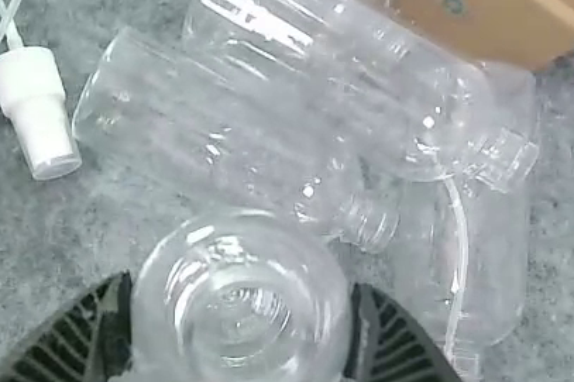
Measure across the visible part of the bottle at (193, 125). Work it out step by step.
Actual span ≈ 11.2 cm
Edge pixels: (87, 85), (365, 192)
Span in pixels = √((365 - 87)² + (192 - 85)²) = 298 px
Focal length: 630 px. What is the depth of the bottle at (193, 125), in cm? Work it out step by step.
Distance from the camera = focal length × actual span / span in pixels = 630 × 11.2 / 298 = 23.7 cm
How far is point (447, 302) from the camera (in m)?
0.238
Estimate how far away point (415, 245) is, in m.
0.241
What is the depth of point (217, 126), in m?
0.240
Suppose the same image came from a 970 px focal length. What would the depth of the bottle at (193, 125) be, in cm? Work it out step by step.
Distance from the camera = focal length × actual span / span in pixels = 970 × 11.2 / 298 = 36.5 cm
